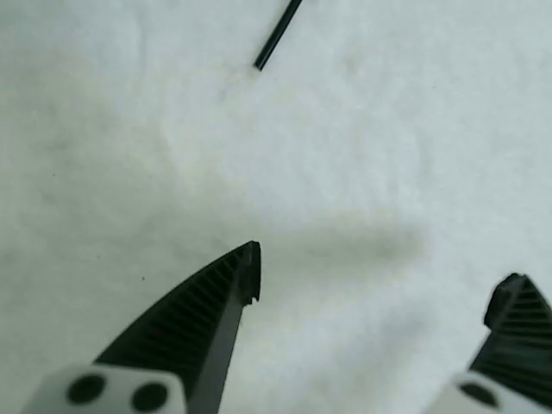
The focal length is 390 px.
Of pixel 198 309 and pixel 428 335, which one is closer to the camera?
pixel 198 309

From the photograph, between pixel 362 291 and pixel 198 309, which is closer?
pixel 198 309

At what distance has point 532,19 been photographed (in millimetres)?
141

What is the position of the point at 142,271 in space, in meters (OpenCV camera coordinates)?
(-0.047, 0.025, 0.144)

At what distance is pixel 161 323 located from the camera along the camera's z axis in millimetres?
87

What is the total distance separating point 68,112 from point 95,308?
7.2 cm

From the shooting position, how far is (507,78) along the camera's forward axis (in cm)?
14.2

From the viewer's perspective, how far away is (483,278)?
0.14m

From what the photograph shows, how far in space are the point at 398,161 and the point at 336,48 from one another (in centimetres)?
4.6

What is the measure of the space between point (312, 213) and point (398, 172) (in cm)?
3.4

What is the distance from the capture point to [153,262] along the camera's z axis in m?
0.14

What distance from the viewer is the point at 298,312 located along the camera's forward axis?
0.471 ft

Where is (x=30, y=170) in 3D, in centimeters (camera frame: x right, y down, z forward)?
(-8.8, -1.2, 14.4)

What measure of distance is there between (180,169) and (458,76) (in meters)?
0.11

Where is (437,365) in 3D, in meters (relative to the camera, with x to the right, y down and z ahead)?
(0.061, 0.060, 0.144)

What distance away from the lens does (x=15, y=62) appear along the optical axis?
0.470 ft

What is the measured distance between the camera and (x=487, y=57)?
14.1cm

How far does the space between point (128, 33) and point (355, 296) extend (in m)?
0.13

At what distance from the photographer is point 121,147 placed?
0.469ft

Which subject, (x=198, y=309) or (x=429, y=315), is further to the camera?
(x=429, y=315)

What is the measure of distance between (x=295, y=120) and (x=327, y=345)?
0.08 meters
